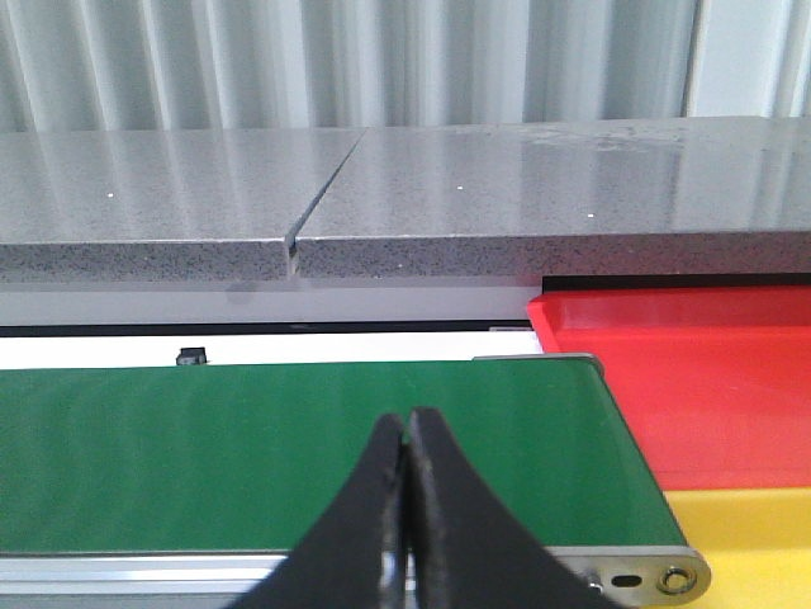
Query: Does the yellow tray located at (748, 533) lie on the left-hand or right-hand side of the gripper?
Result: right
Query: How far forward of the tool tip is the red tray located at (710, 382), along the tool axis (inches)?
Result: 12.0 in
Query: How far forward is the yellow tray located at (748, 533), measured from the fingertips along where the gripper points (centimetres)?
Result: 15.1 cm
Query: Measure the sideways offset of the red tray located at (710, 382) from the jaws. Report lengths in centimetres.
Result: 22.5 cm right
